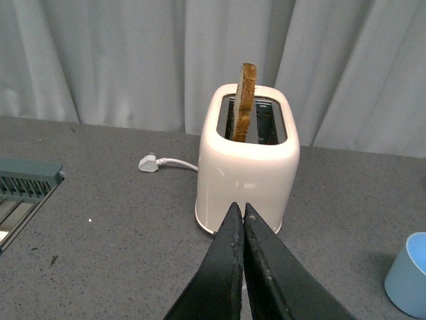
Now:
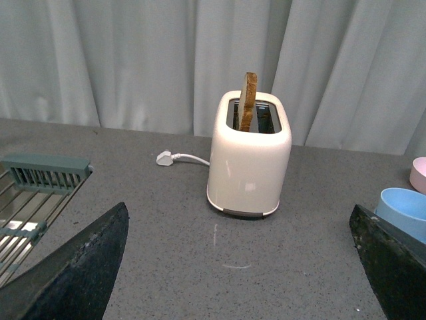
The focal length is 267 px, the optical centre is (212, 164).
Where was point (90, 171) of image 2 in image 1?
[62, 178]
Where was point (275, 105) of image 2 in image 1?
[279, 103]
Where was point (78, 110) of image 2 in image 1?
[53, 104]
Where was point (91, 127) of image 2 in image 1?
[68, 123]
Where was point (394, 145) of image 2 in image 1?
[416, 147]
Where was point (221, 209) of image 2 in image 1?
[212, 231]
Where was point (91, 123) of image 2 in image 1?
[68, 119]
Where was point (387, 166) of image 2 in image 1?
[407, 172]
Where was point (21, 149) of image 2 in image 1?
out of view
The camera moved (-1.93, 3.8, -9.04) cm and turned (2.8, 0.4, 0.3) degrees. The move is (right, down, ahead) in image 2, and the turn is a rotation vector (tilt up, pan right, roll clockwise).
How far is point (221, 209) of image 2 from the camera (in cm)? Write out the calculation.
Same point in image 1: (212, 231)
Lens distortion: small
Without the rotation = (212, 231) rotated by (-2.8, -0.4, -0.3) degrees = (211, 245)
Disparity in y = 245 - 209 = 36 px
Pixels from centre = 245 - 164 = 81 px
Depth = (focal length * move down - pixels from centre * move ahead) / disparity = (267 * 3.8 - 81 * (-9.04)) / 36 = (1014.6 - (-732.24)) / 36 = 1746.84 / 36 = 48.5 cm
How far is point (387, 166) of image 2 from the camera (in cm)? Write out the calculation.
Same point in image 1: (407, 172)
Lens distortion: small
Without the rotation = (407, 172) rotated by (-2.8, -0.4, -0.3) degrees = (405, 184)
Disparity in x = 405 - 387 = 18 px
Pixels from centre = 405 - 212 = 193 px
Depth = (focal length * move right - pixels from centre * move ahead) / disparity = (267 * (-1.93) - 193 * (-9.04)) / 18 = (-515.31 - (-1744.72)) / 18 = 1229.41 / 18 = 68.3 cm
